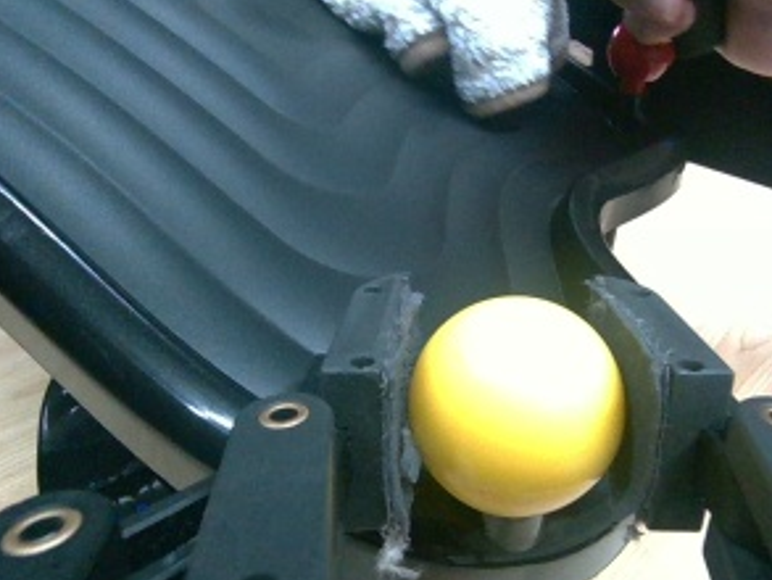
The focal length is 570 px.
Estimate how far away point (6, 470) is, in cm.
22.9
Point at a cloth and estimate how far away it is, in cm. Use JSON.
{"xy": [470, 30], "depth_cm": 21.9}
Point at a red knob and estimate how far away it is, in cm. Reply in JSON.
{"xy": [636, 56], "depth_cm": 24.2}
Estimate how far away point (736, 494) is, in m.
0.068
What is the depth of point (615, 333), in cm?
9.2
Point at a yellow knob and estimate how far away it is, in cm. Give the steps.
Position in the image: (517, 402)
Opposite edges: (423, 453), (612, 358)
Apparent span = sqrt((612 - 423)^2 + (453 - 358)^2) = 212 px
Real span ≈ 3.2 cm
Distance from the camera = focal length * real span / apparent span = 570 * 3.2 / 212 = 8.6 cm
